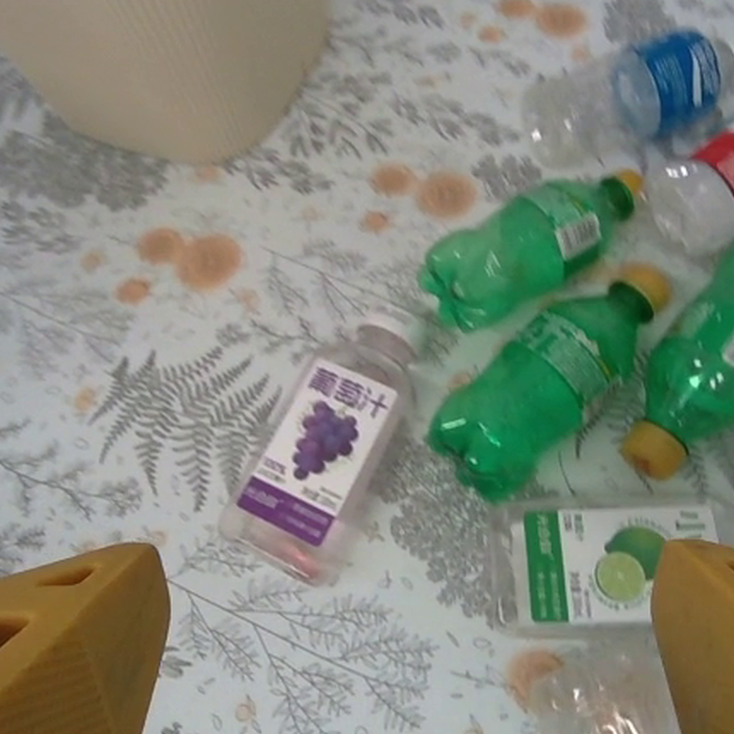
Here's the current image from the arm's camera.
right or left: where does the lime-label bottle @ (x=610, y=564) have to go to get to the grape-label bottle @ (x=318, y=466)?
left
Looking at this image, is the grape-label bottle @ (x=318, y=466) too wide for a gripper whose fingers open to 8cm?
no
